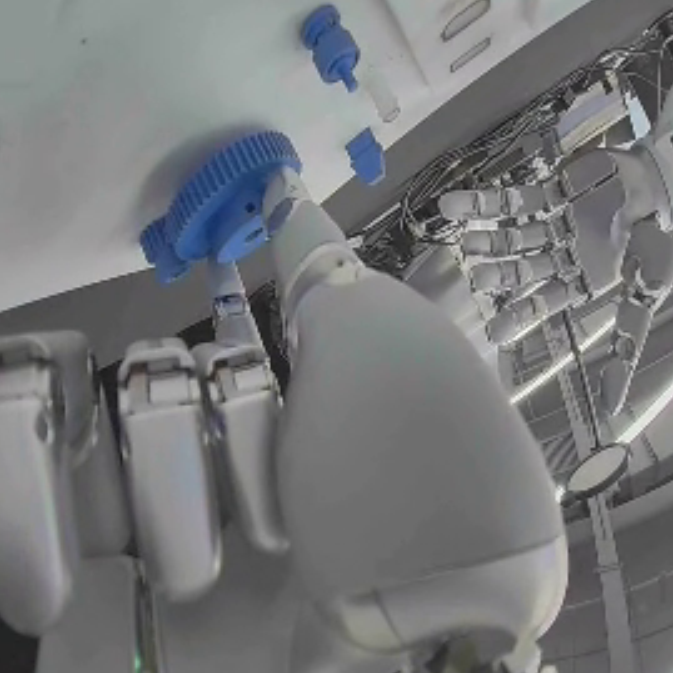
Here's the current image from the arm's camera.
Which one is closer to the lens, the blue toothed gear at (x=216, y=198) or the peg at (x=328, y=41), in this image?
peg
I'd like the distance from the camera to the point at (x=351, y=51). Measure in centimeters. No need to be exact. Number only.
8
How far is the point at (x=286, y=83) beyond the point at (x=253, y=18) as seen from the camera? Measure in centimeters. No need to be exact. Number only.
3
Does the gap between the lens and the point at (x=101, y=168) exceed 6 cm? Write 1 for yes and 0 for no.
1
